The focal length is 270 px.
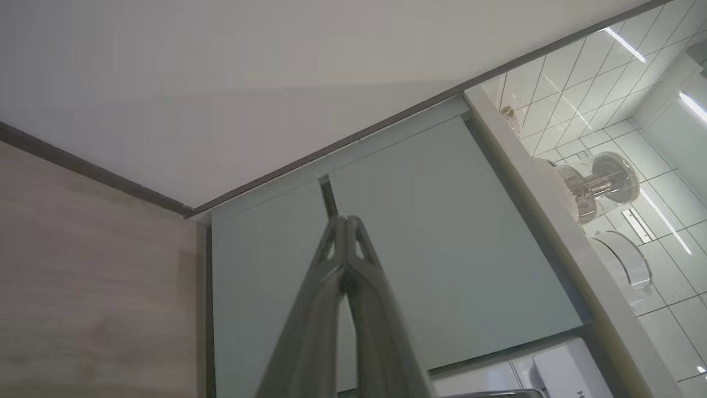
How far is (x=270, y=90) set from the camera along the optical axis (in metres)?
0.549

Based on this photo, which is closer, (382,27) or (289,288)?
(382,27)

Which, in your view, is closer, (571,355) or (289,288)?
(571,355)

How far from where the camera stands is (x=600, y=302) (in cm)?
40.3

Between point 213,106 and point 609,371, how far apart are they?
829mm

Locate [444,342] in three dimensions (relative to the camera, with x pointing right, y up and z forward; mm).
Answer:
(168, -272, 485)

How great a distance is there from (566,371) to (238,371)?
0.640 m

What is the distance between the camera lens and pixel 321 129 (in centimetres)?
67.4

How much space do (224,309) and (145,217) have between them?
364 mm

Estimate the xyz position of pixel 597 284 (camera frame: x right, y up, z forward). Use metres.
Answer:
(0.392, -0.148, 0.414)

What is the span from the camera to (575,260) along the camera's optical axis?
436 millimetres

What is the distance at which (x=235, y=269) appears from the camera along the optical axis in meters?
0.722

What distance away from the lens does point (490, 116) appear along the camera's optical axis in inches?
23.88

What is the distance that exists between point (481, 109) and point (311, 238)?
504 mm

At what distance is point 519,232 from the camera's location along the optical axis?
1.679ft

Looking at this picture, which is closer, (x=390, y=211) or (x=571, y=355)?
(x=571, y=355)

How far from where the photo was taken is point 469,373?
454mm
